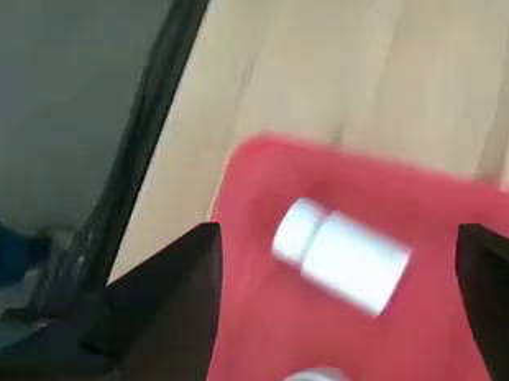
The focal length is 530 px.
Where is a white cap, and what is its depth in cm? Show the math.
Pixel: (304, 217)
Edge pixels: (281, 258), (312, 200)
Size in pixels = √((312 - 281)² + (258 - 200)²) = 66 px
True size ≈ 3.7 cm
Depth = focal length · true size / size in pixels = 530 · 3.7 / 66 = 29.7 cm
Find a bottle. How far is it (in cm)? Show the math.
Pixel: (347, 257)
Edge pixels: (280, 222), (396, 284)
Size in pixels = √((396 - 280)² + (284 - 222)²) = 132 px
True size ≈ 7.1 cm
Depth = focal length · true size / size in pixels = 530 · 7.1 / 132 = 28.5 cm
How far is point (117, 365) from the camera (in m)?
0.058
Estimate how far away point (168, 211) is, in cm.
35.8
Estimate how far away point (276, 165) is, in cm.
30.2
